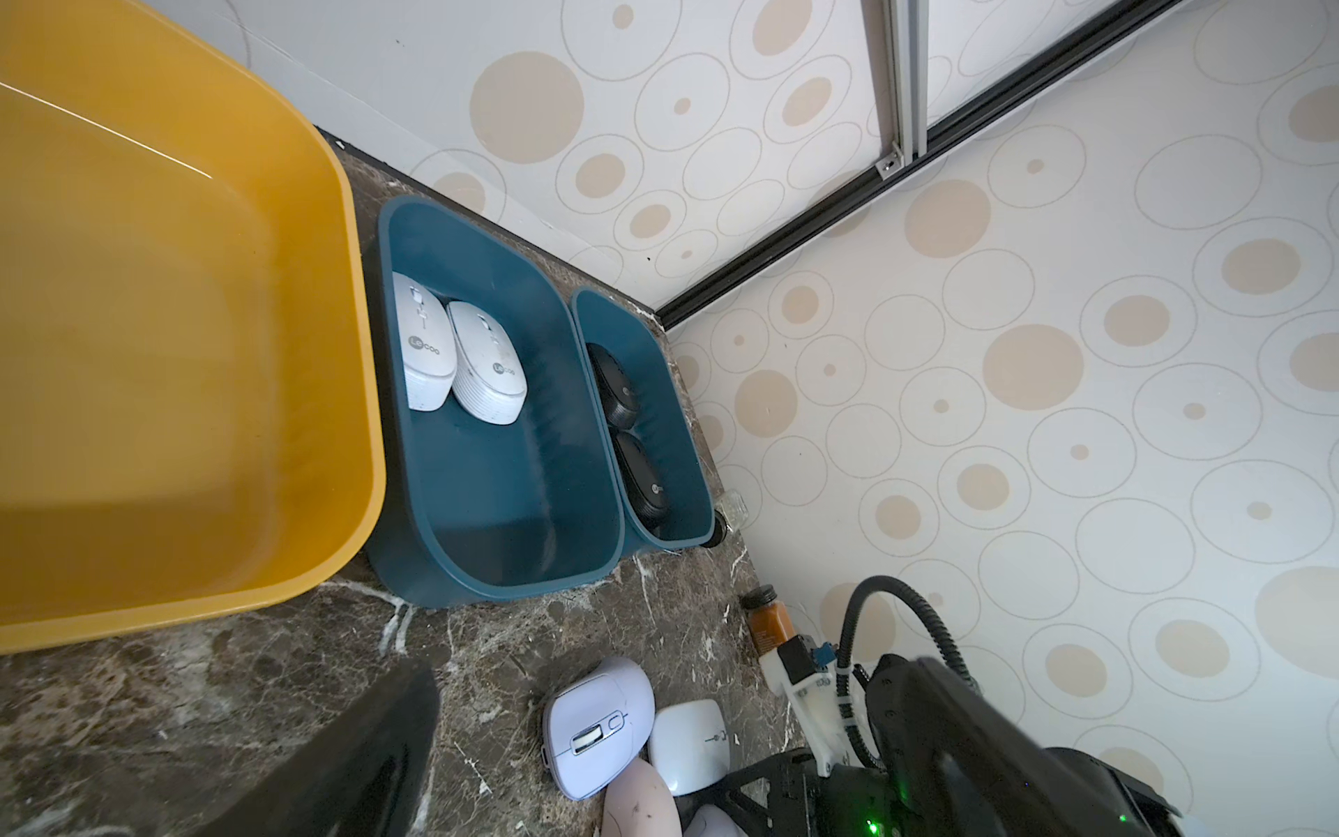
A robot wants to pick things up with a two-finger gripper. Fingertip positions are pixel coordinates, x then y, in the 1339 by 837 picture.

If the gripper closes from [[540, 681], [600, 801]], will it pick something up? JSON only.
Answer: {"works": true}

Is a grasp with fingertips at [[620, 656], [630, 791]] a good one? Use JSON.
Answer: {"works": false, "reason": "slips"}

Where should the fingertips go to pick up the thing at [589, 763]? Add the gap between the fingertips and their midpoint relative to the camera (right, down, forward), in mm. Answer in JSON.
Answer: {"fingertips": [[576, 655], [604, 797]], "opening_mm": 82, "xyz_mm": [-50, 193, 316]}

